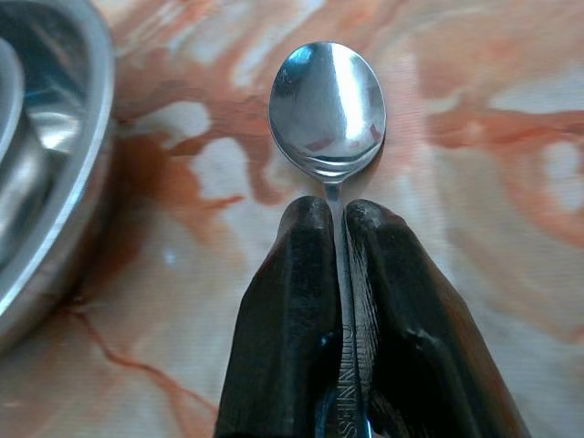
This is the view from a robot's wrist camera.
Is it point (150, 121) or point (566, 49) that's farther from the camera?
Answer: Point (150, 121) is further away.
What's the z-distance of point (479, 55) from the camera? Measure in inches.
Answer: It's roughly 4.7 inches from the lens.
Is point (478, 171) nearer the camera than point (225, 107) is?
Answer: yes
Report the point-to-point distance between point (342, 18) and point (130, 293). Measure in inches.
Answer: It comes to 4.9 inches.
Next: depth of point (342, 18) minus depth of point (130, 293). Measure in inches.
Answer: Close to 1.3 inches.
